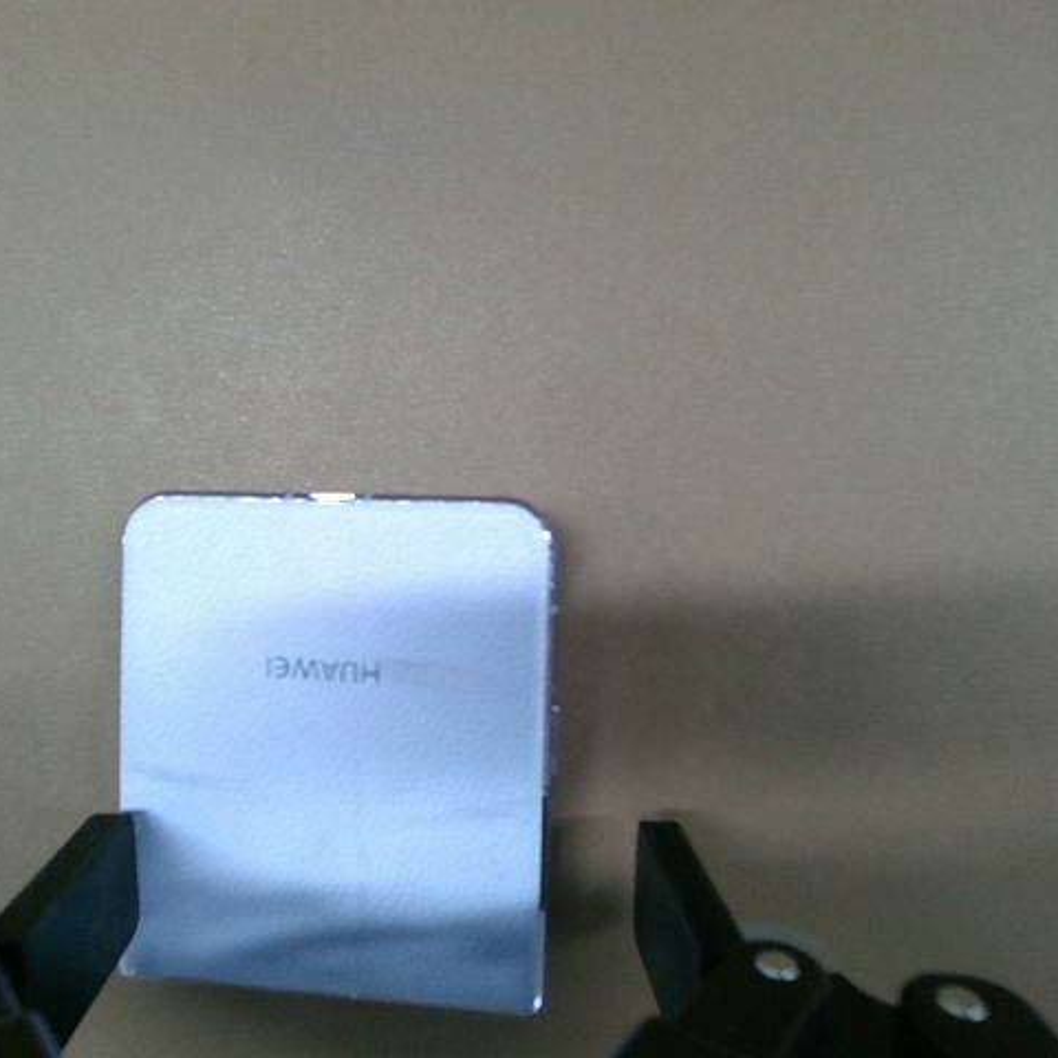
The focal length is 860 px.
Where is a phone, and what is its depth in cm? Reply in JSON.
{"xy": [336, 726], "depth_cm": 14.0}
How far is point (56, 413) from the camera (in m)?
0.17
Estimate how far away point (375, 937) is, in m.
0.14
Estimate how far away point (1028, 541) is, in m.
0.15
